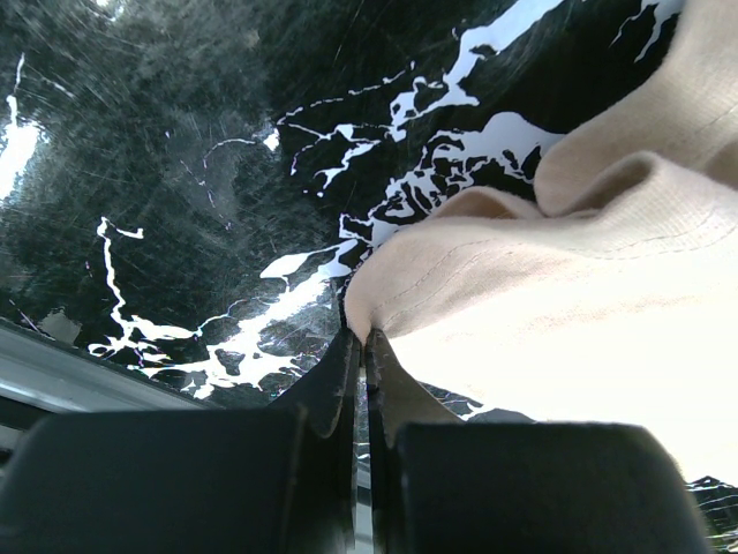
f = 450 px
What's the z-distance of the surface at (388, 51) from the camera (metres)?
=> approx. 0.085 metres
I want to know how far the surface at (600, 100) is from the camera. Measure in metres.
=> approx. 0.093 metres
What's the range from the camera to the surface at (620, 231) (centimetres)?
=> approx. 9.9 centimetres
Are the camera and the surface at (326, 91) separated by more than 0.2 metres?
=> no
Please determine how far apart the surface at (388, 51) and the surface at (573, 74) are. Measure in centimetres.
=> approx. 3.7 centimetres
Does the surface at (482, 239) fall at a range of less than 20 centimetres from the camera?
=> yes
